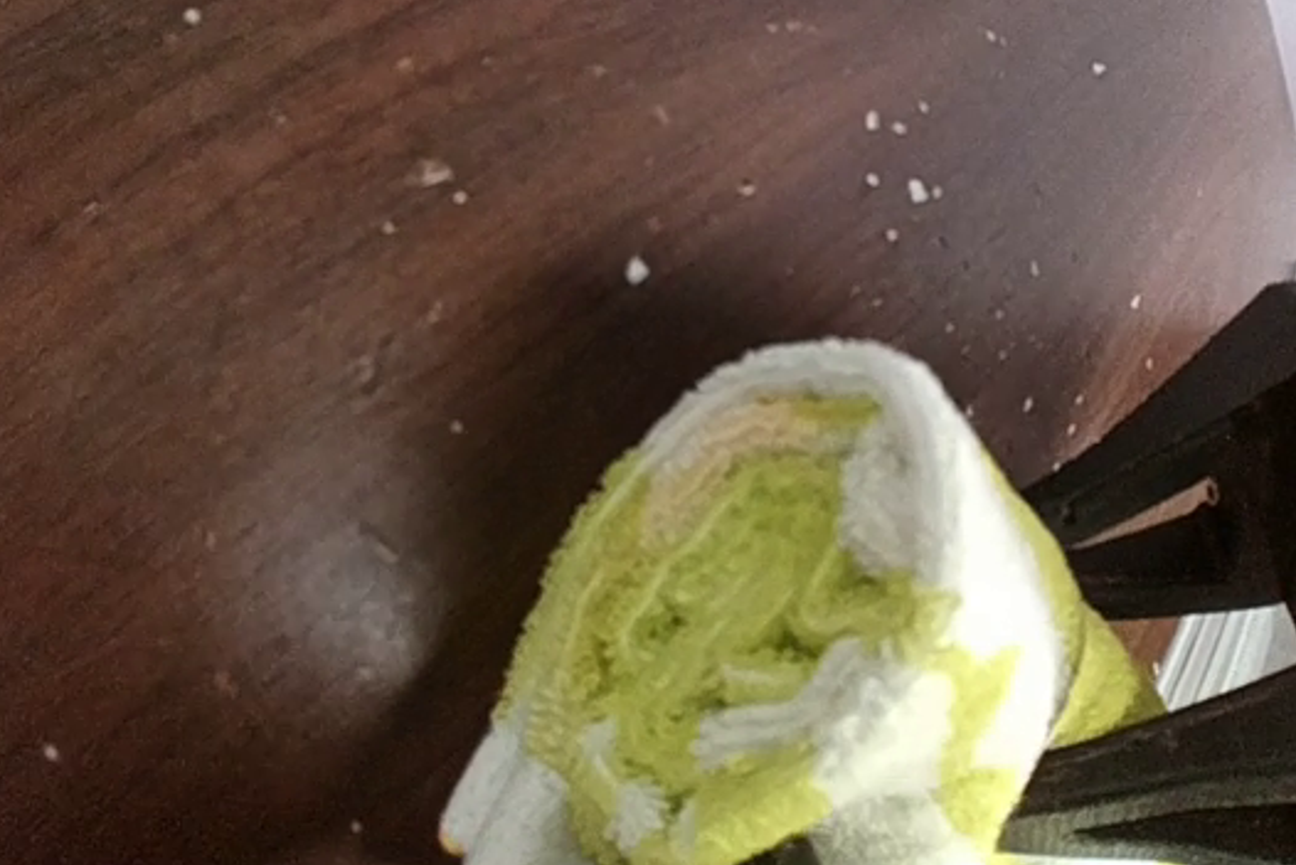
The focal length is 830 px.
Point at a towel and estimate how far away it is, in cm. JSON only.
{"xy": [809, 629], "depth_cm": 7.1}
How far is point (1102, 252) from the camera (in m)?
0.194
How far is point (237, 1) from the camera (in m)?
0.064
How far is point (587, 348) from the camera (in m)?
0.093
